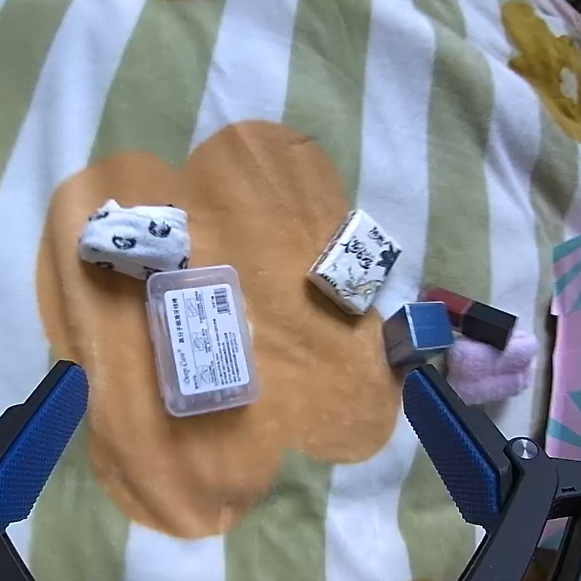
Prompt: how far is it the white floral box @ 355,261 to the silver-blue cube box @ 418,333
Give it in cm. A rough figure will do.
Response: Roughly 7 cm.

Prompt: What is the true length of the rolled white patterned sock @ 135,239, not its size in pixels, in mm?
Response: 69 mm, roughly.

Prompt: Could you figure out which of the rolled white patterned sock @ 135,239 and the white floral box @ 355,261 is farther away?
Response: Looks like the white floral box.

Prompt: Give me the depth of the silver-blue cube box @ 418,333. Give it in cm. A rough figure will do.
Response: About 24 cm from the camera.

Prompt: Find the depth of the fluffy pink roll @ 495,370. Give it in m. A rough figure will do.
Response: About 0.24 m from the camera.

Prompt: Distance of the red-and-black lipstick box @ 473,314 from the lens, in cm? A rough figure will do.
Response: Close to 25 cm.

